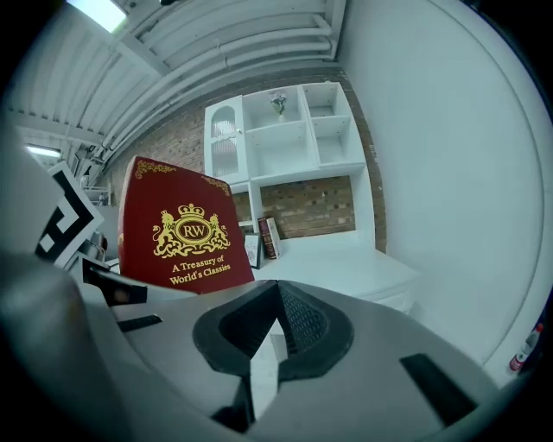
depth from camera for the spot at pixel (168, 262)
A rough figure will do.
around 12 cm
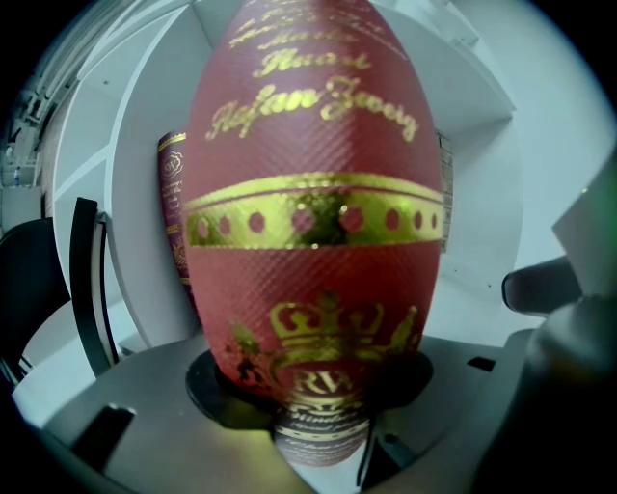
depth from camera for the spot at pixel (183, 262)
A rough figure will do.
around 13 cm
